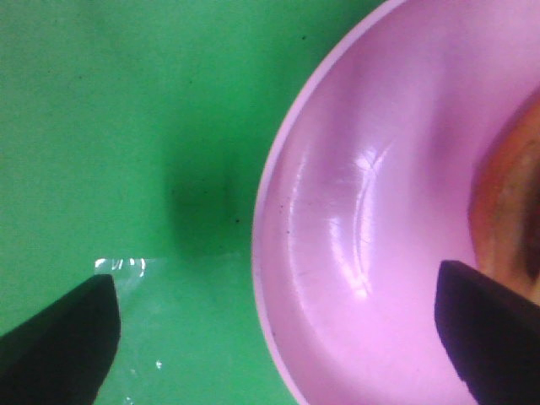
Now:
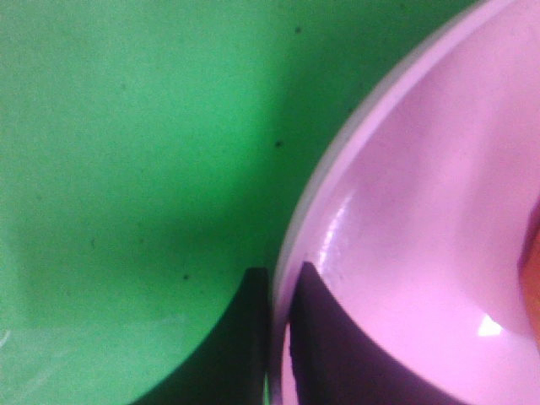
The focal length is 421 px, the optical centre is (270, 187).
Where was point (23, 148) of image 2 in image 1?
[139, 125]
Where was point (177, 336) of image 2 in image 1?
[234, 263]
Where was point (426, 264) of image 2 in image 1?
[415, 208]
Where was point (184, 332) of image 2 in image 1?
[239, 260]
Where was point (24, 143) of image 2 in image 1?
[140, 121]
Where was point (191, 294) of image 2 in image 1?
[244, 230]
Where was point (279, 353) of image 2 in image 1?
on the gripper
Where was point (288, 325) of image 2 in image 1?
on the gripper
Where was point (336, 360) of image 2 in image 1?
on the gripper
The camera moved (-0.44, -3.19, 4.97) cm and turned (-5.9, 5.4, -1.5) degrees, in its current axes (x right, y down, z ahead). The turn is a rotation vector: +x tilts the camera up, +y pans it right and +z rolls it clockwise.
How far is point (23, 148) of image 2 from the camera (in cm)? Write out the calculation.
Match in image 1: (139, 125)
Lens distortion: small
Without the rotation = (139, 125) rotated by (5.9, -5.4, 1.5) degrees = (93, 73)
Parallax in y = 73 - 148 = -75 px
Pixels from centre = 73 - 187 = -114 px
Depth = (focal length × move down - pixels from centre × move ahead) / parallax = (421 × (-3.19) - (-114) × 4.97) / (-75) = (-1342.99 - (-566.58)) / (-75) = -776.41 / (-75) = 10.4 cm
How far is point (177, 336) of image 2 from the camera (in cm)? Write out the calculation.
Match in image 1: (234, 263)
Lens distortion: small
Without the rotation = (234, 263) rotated by (5.9, -5.4, 1.5) degrees = (193, 218)
Parallax in y = 218 - 336 = -118 px
Pixels from centre = 218 - 187 = 31 px
Depth = (focal length × move down - pixels from centre × move ahead) / parallax = (421 × (-3.19) - 31 × 4.97) / (-118) = (-1342.99 - 154.07) / (-118) = -1497.06 / (-118) = 12.7 cm
